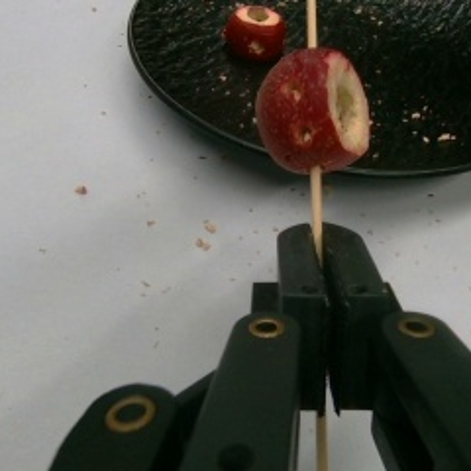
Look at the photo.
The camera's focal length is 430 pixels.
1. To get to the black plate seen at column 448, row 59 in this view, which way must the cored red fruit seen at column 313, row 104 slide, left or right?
Right.
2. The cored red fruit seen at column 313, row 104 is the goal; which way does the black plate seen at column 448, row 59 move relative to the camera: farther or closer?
Closer.
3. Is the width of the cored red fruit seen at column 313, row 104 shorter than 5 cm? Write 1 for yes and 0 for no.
1
